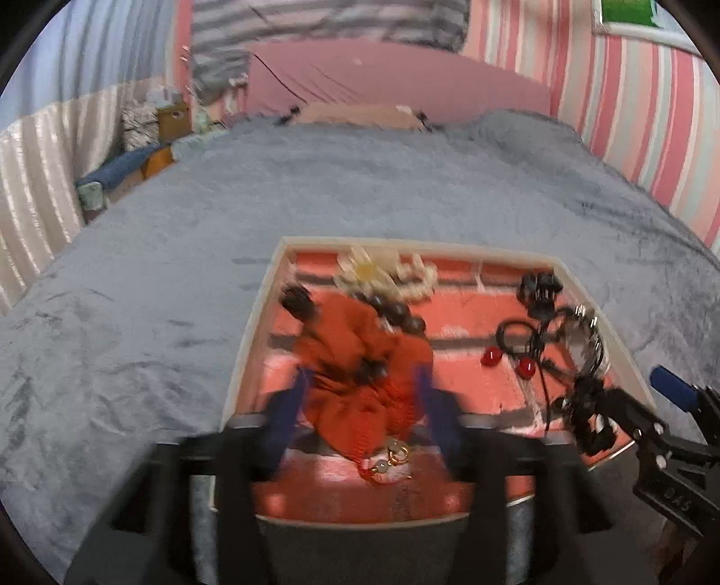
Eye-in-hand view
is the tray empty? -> No, it has hair accessories in it.
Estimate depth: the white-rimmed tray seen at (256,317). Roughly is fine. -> Approx. 19 cm.
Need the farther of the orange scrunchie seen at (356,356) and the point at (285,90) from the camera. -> The point at (285,90).
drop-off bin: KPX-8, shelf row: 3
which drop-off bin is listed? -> The drop-off bin is KPX-8.
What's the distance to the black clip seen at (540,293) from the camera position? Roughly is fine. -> Approx. 24 cm.
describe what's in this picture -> A gripper is over a tray of hair ties, clips and an orange scrunchie, set on a grey-covered bed in a room with pink striped walls.
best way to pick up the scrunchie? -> Pinch a fold of fabric gently and lift.
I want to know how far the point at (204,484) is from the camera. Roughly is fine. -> Approx. 12 cm.
